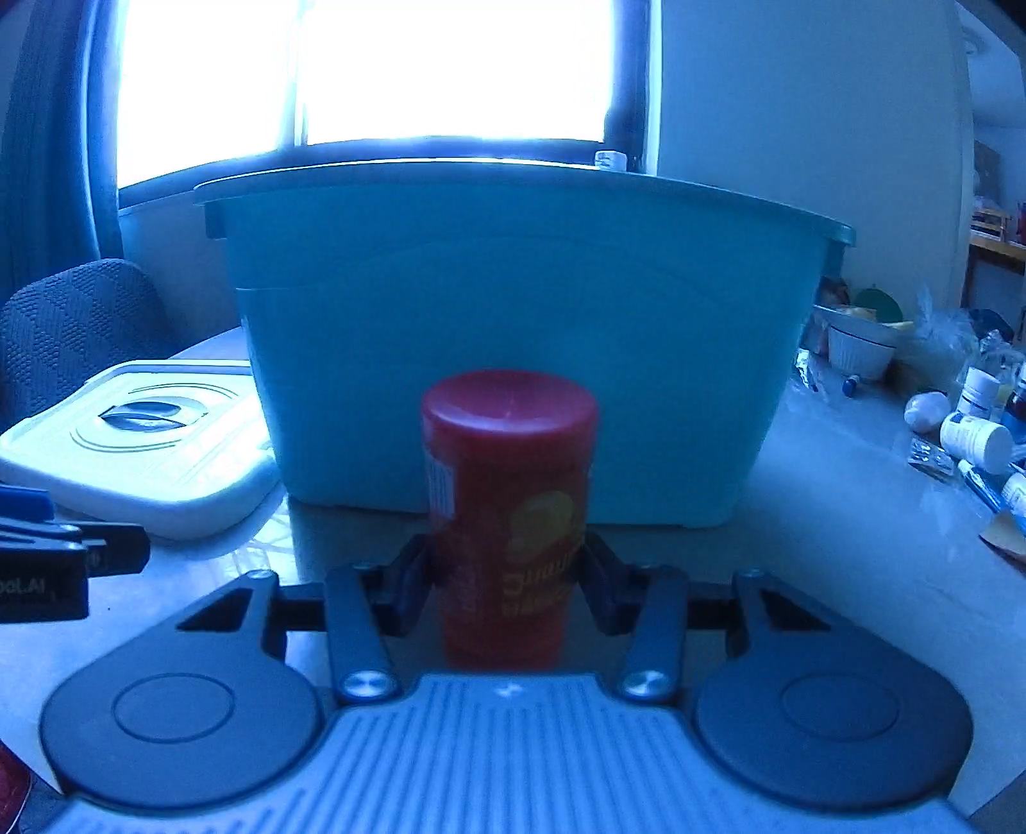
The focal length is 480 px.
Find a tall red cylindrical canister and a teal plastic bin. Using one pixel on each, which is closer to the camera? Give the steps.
Tall red cylindrical canister: pixel (509, 512), depth ≈ 10.2 cm
Teal plastic bin: pixel (513, 333), depth ≈ 18.9 cm
Comparison: 10.2 < 18.9
Closer to the camera: tall red cylindrical canister
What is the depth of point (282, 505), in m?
0.247
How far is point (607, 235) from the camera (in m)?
0.165
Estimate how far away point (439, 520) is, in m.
0.112
